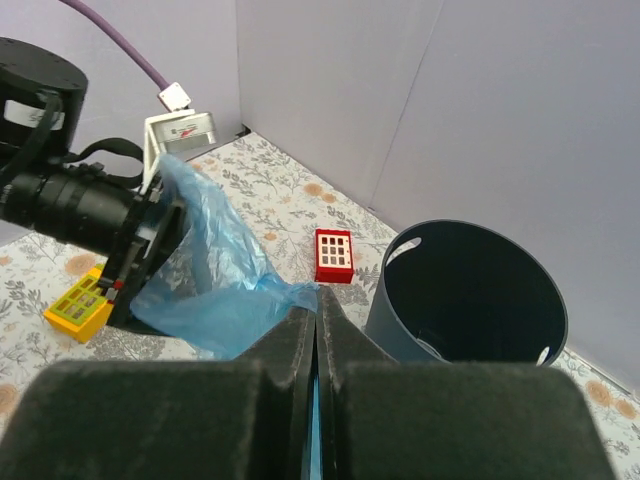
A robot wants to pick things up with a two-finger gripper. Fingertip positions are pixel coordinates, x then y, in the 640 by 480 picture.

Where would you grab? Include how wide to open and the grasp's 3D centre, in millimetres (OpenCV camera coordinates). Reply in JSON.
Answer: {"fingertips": [[309, 257], [355, 260]], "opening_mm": 83, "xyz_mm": [21, 26, 707]}

